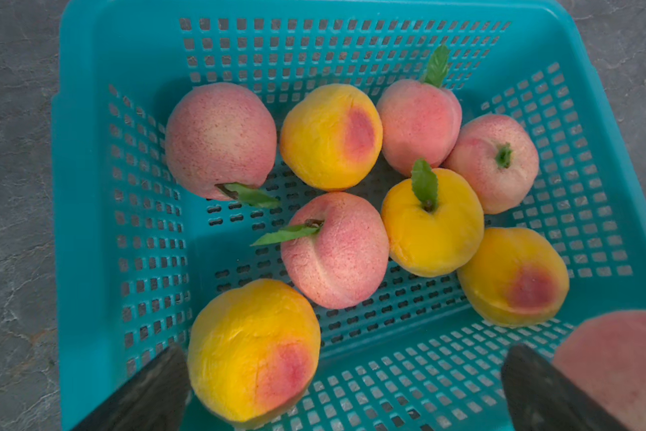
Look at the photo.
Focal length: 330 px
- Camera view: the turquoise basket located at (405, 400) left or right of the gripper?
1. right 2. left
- 1
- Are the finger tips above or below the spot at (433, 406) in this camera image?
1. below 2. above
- 2
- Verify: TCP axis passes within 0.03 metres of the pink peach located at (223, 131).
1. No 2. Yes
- 1
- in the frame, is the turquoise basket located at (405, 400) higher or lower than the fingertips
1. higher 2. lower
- 2
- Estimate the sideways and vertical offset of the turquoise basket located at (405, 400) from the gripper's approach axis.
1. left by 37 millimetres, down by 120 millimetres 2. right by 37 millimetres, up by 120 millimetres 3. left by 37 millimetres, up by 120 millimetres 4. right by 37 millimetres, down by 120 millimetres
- 4
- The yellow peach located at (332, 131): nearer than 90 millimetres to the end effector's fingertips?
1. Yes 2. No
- 2
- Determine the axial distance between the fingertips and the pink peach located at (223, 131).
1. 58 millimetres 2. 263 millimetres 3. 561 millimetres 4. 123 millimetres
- 4
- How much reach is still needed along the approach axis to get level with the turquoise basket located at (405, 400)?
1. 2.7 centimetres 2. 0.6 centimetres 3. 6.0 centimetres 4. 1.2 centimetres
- 3
